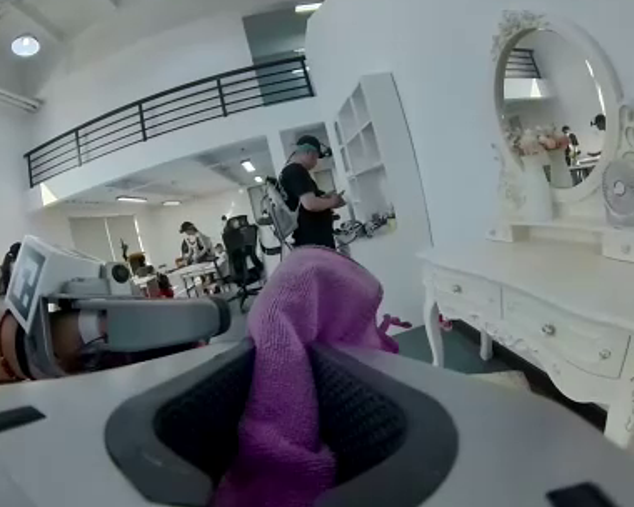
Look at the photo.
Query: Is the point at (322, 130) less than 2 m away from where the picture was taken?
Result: No.
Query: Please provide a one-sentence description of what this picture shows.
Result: The picture shows a purple cloth at the gripper in the foreground of a bright white room, with an ornate white dressing table on the right and people standing and working in the background.
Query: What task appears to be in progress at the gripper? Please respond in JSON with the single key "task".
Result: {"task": "handling a purple cloth"}
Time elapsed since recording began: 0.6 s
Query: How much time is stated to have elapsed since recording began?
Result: 0.6 s
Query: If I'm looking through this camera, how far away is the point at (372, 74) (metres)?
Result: 1.50 m.
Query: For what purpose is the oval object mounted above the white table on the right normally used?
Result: Viewing one's reflection
